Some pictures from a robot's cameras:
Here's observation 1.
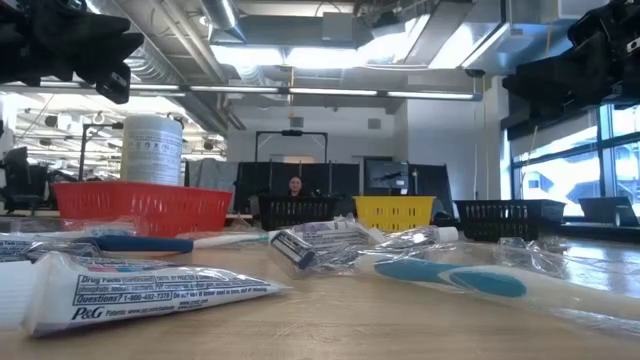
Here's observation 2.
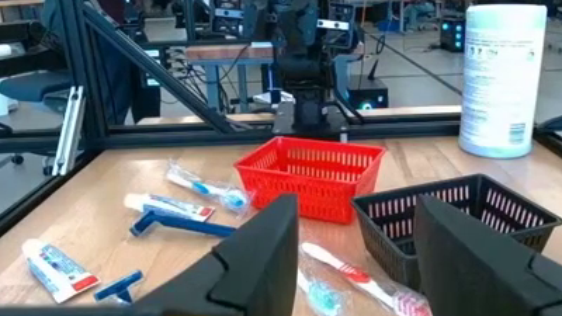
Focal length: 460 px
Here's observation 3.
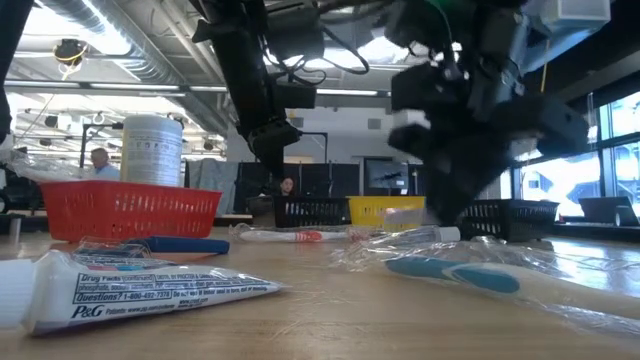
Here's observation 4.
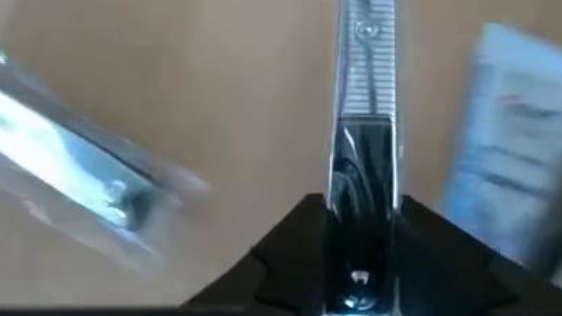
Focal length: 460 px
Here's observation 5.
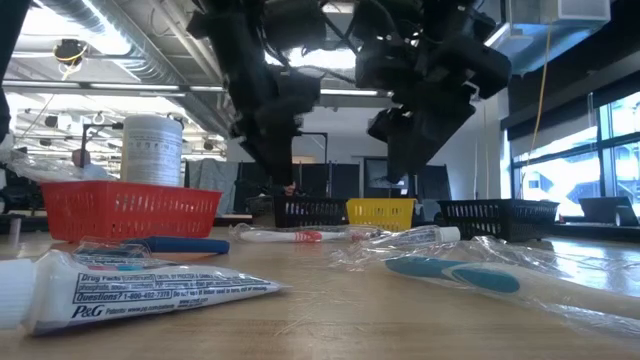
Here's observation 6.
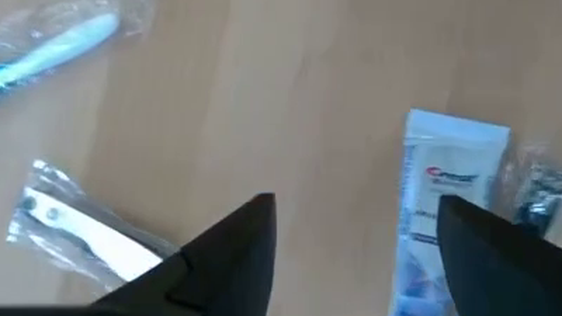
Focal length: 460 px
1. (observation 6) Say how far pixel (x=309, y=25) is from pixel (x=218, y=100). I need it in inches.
1.9 inches
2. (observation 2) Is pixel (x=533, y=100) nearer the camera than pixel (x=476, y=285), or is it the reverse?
Pixel (x=476, y=285)
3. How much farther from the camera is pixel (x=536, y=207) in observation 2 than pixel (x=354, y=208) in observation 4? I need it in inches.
11.9 inches
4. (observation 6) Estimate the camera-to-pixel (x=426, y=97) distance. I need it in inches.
6.7 inches
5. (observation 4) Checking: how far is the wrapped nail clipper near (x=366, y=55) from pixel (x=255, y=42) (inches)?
1.6 inches
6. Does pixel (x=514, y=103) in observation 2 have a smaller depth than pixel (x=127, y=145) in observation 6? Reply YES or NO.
NO
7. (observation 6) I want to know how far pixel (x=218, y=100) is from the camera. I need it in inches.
7.4 inches
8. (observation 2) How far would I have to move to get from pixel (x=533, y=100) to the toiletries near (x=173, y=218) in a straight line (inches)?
20.2 inches
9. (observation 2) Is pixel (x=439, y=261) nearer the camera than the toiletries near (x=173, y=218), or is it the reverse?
Pixel (x=439, y=261)
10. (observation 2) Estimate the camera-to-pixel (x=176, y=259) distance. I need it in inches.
18.1 inches
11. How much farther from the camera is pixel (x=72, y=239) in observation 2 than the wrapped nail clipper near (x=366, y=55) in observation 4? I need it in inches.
16.1 inches
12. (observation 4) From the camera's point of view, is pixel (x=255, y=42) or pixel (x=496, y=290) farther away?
Pixel (x=255, y=42)
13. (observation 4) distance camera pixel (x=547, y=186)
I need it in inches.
4.8 inches
